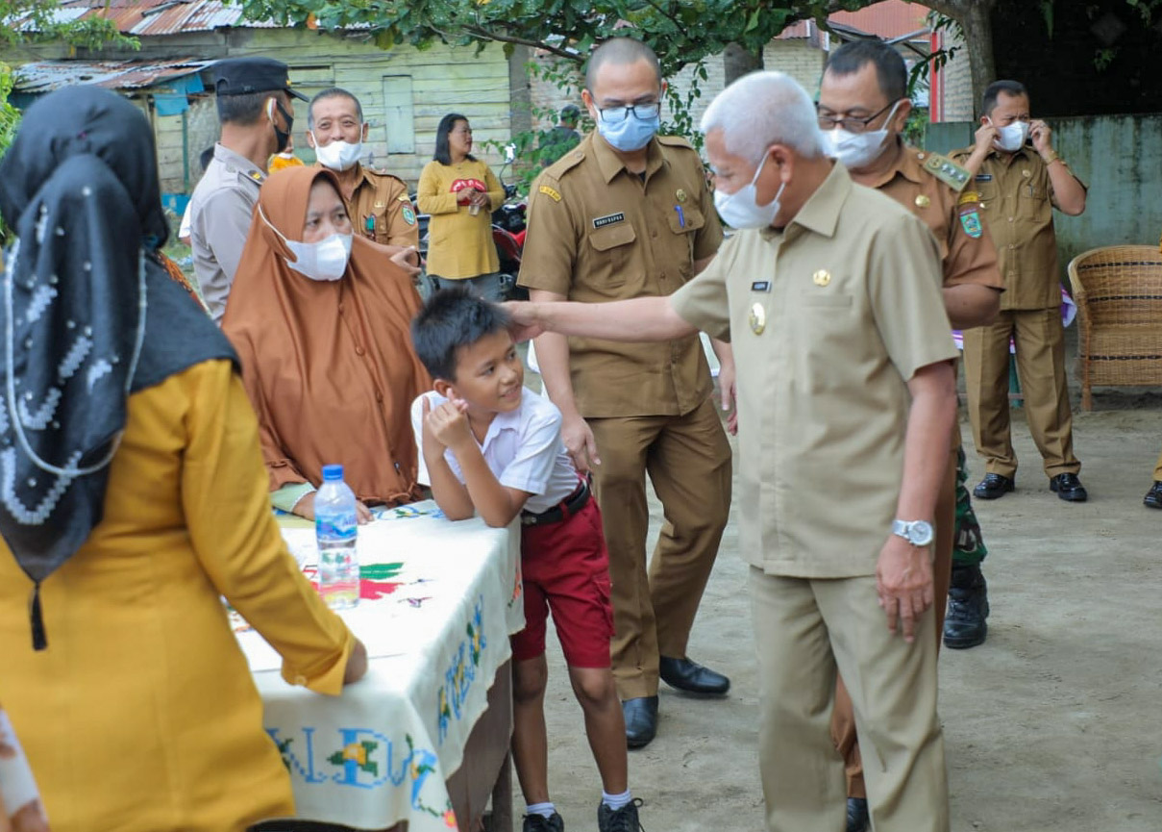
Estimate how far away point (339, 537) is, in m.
2.72
